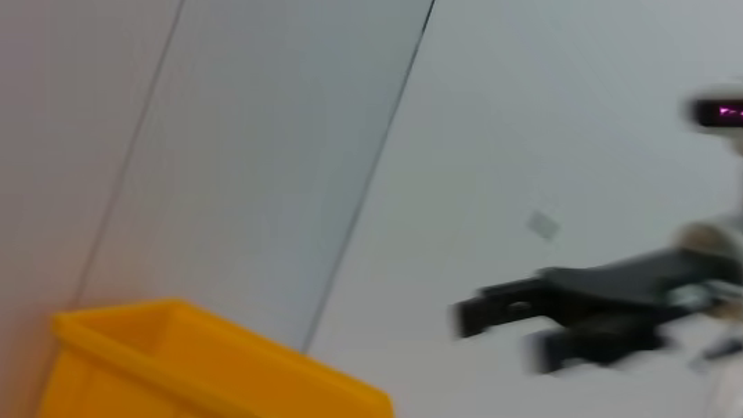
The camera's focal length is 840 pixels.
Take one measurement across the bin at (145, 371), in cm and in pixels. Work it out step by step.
Actual size ~ 22.1 cm
Edge pixels: (43, 402), (389, 402)
Apparent size = 389 - 43 = 346 px
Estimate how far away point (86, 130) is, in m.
0.51
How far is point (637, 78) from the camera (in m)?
0.83
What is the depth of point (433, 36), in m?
0.90
